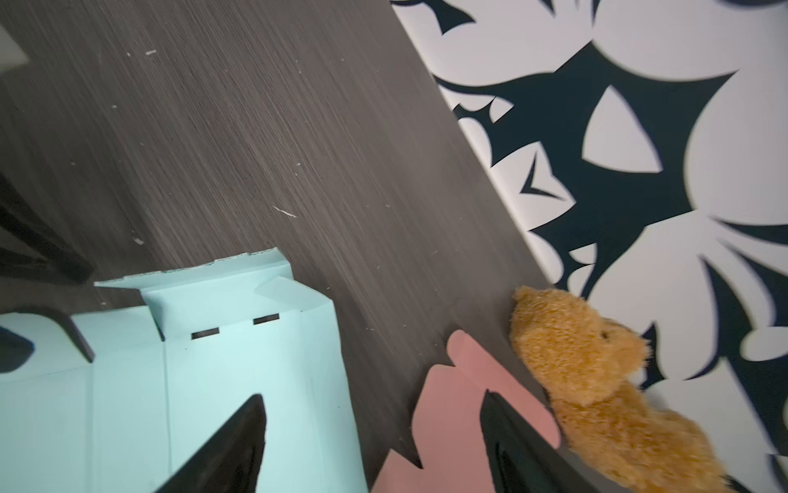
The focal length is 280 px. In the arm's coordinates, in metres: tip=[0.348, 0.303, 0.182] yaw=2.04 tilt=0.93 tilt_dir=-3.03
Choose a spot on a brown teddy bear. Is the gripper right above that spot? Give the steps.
Brown teddy bear: pixel (644, 445)
Spot straight below the gripper: (292, 386)
Error right in the image ≈ 0.299 m
Error up in the image ≈ -0.051 m
Image right, in the arm's axes = (cos(yaw), sin(yaw)) = (cos(2.04), sin(2.04)) = (-0.452, 0.892)
Image up, in the arm's axes = (-sin(yaw), cos(yaw)) = (-0.892, -0.452)
Move = error right × image right + error up × image up = 0.299 × (-0.452, 0.892) + (-0.051) × (-0.892, -0.452) = (-0.090, 0.290) m
Goal = tip + move = (0.348, 0.303) + (-0.090, 0.290) = (0.258, 0.593) m
Distance to move = √((-0.090)² + 0.290²) = 0.304 m
Lined up (within 0.02 m)? 0.304 ≥ 0.02, so no
